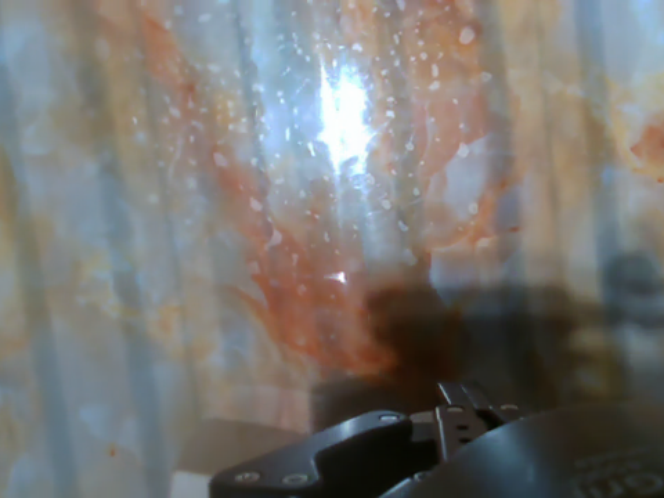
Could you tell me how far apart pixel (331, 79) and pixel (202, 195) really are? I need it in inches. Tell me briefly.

Pixel (202, 195) lies at a distance from pixel (331, 79) of about 3.2 in.

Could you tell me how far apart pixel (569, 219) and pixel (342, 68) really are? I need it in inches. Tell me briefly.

Pixel (342, 68) lies at a distance from pixel (569, 219) of about 5.0 in.

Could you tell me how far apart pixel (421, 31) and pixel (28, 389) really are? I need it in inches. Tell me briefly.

Pixel (28, 389) lies at a distance from pixel (421, 31) of about 9.9 in.

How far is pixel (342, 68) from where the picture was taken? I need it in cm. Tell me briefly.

Relative to the camera, pixel (342, 68) sits at a depth of 28.9 cm.

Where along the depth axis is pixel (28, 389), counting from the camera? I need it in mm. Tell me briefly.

Pixel (28, 389) is at a depth of 309 mm.

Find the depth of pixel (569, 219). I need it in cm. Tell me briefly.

Pixel (569, 219) lies at roughly 29.2 cm from the camera.

